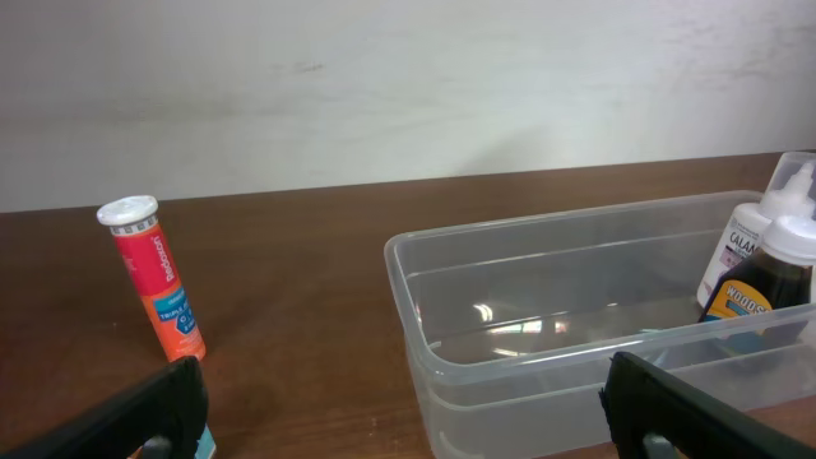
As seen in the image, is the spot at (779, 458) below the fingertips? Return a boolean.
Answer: True.
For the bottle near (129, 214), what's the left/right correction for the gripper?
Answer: For the bottle near (129, 214): 17.5 cm left.
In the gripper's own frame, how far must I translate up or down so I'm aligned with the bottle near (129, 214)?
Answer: Shift 3.1 cm down.
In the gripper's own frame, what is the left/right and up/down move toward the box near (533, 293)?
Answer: The gripper should go 10.3 cm right and 12.7 cm down.
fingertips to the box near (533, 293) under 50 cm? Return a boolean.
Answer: true
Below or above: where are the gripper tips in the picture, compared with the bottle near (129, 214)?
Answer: In the picture, the gripper tips are below the bottle near (129, 214).
